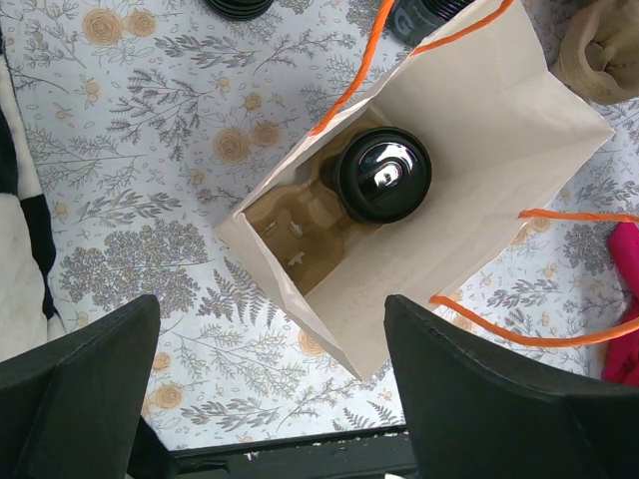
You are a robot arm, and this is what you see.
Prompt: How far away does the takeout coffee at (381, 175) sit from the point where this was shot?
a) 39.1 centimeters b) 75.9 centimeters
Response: a

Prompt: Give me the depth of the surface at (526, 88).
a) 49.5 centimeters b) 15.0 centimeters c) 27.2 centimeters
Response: c

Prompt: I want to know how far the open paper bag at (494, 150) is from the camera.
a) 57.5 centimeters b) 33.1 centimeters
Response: b

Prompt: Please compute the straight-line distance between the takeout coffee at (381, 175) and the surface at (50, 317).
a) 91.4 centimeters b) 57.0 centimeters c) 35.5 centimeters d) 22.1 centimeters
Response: c

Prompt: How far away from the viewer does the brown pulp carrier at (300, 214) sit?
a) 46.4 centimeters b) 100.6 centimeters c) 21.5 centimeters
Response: a

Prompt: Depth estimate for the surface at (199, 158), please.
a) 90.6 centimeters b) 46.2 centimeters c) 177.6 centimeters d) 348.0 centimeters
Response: b

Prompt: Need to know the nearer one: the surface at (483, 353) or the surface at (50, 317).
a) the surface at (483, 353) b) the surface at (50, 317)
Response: a

